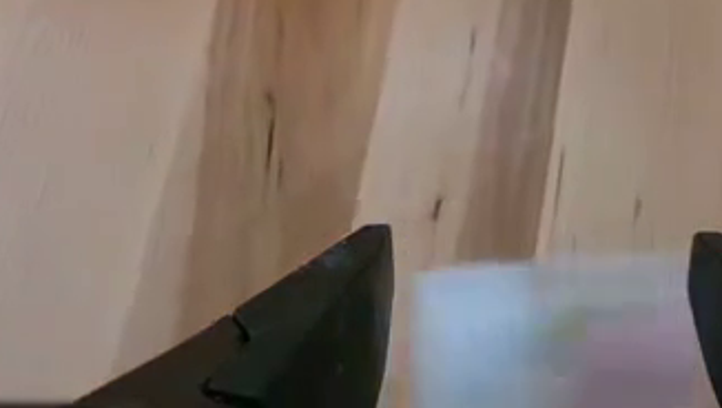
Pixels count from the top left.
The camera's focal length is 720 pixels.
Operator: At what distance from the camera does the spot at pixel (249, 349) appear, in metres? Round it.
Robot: Roughly 0.07 m.
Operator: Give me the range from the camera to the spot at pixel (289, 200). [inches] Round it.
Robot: Depth: 7 in.
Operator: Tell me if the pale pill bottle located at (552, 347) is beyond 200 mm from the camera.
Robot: No
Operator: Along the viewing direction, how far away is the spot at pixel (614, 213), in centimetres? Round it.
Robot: The camera is 17 cm from the spot at pixel (614, 213).
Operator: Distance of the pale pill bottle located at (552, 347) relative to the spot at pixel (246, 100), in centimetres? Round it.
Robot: The distance is about 10 cm.
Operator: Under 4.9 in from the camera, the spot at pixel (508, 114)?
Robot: No
